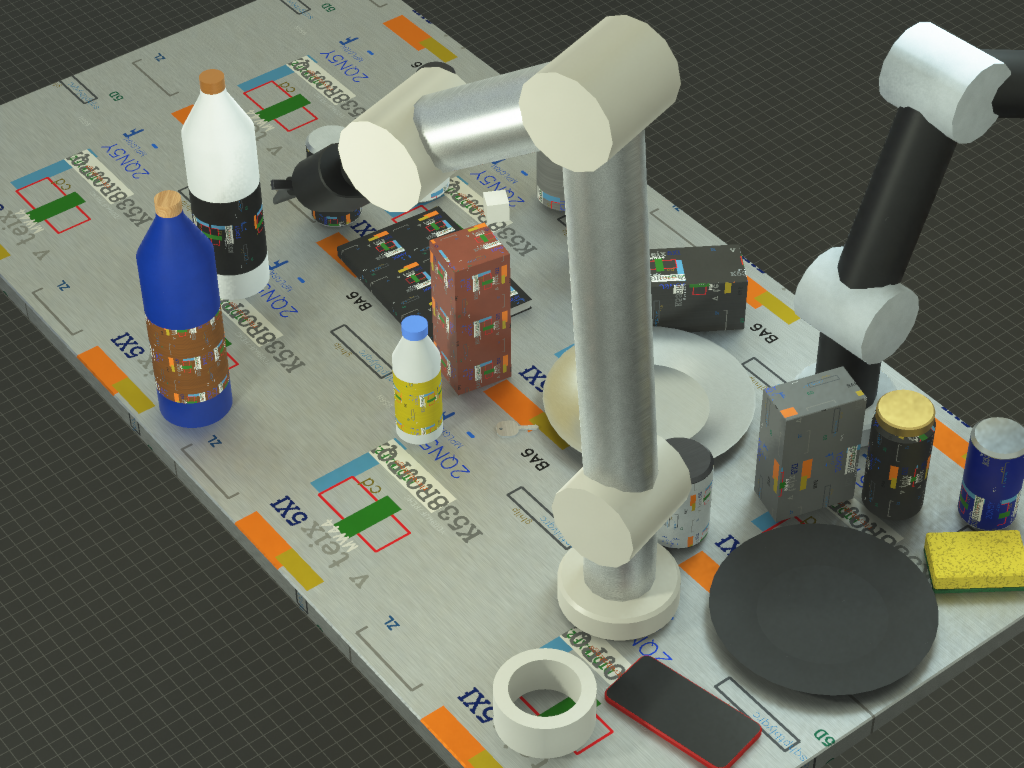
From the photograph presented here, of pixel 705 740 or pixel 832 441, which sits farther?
pixel 832 441

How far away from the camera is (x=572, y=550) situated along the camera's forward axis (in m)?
2.504

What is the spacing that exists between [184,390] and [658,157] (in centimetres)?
186.0

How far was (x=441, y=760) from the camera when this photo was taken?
3.292 m

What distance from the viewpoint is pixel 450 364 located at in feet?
8.950

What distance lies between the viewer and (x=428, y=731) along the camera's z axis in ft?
7.783

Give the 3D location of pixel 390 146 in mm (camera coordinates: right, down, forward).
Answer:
(-116, -227, 2179)

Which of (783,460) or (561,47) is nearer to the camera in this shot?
(783,460)

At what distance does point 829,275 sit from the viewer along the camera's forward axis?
257.1 cm

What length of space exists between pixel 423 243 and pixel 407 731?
0.800m

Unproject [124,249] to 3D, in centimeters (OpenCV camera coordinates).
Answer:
(-50.2, -17.4, 294.8)

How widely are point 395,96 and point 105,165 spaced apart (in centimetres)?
97.2

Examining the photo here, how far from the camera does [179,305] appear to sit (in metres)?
2.572

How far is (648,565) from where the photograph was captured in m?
2.430

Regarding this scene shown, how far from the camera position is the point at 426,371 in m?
2.604

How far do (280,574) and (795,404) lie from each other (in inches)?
23.66

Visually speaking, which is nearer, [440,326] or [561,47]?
[440,326]
